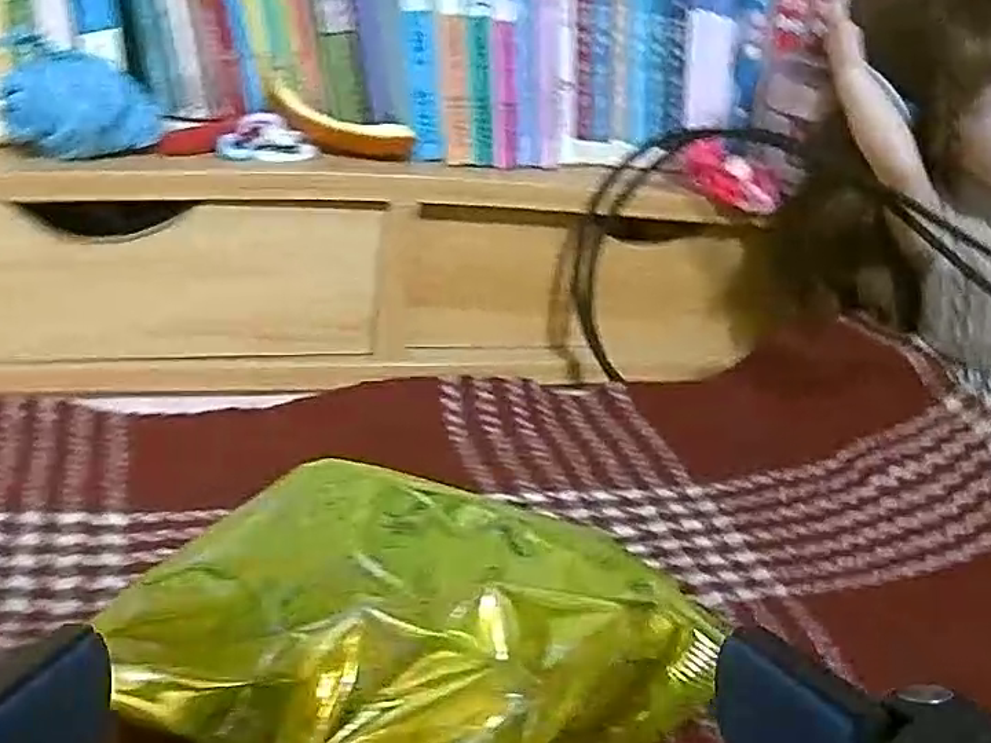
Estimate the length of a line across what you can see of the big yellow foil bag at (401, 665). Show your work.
Actual size ≈ 12.9 cm
Edge pixels: (118, 593), (669, 734)
Size in the image = √((669 − 118)² + (734 − 593)²) = 569 px
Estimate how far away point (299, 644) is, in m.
0.211
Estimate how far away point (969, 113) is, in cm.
36.3
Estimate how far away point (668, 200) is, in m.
0.449
